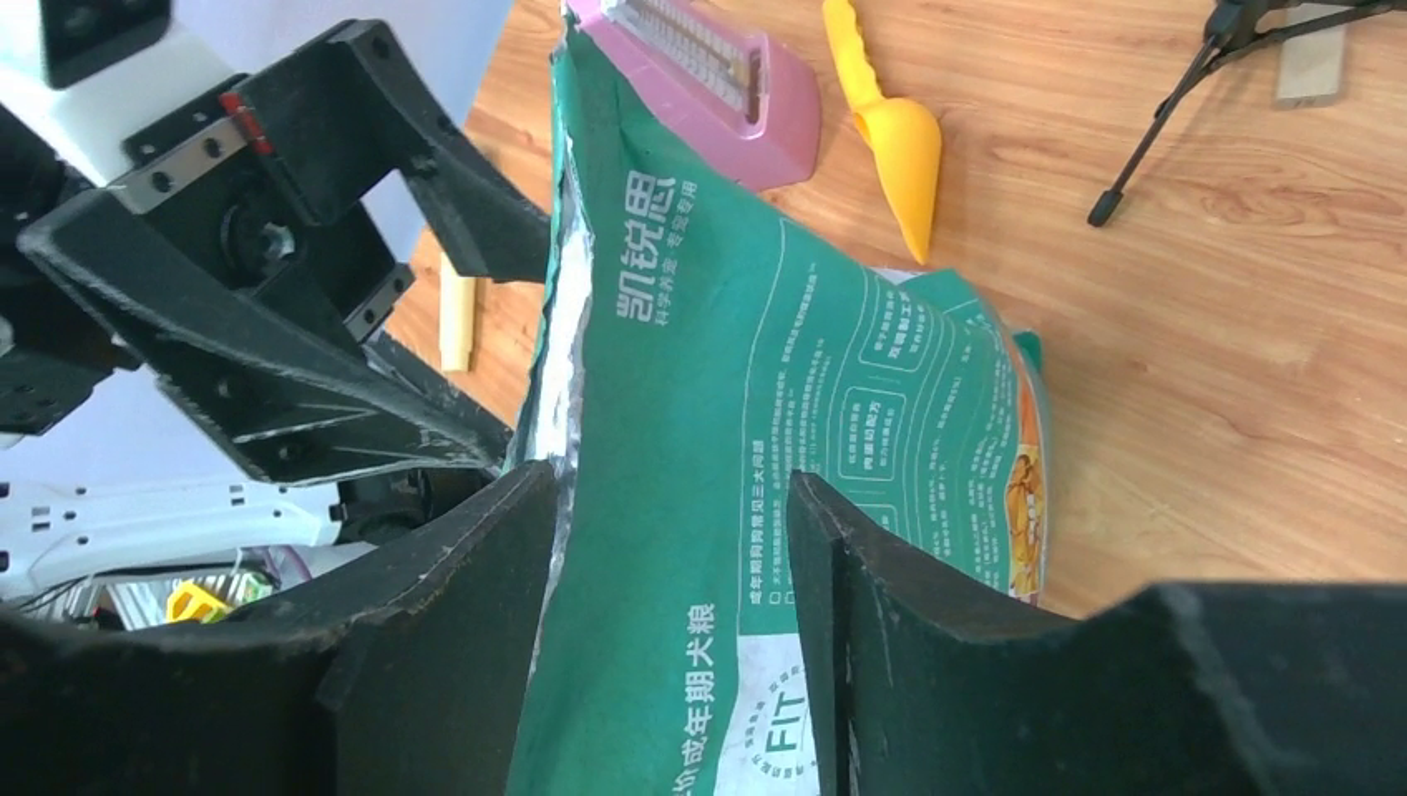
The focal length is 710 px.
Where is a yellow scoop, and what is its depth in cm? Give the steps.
Location: (901, 133)
Edge pixels: (864, 136), (928, 109)
Size in the image = √((928 − 864)² + (136 − 109)²) = 69 px
True size ≈ 4.5 cm
Distance from the camera = focal length × true size ÷ size in the image = 710 × 4.5 ÷ 69 = 46.3 cm
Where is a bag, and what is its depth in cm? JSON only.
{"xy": [745, 364], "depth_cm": 19.0}
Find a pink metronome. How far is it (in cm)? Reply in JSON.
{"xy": [720, 82], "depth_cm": 47.5}
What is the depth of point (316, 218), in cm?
24.5
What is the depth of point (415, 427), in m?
0.215
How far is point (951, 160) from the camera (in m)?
0.476
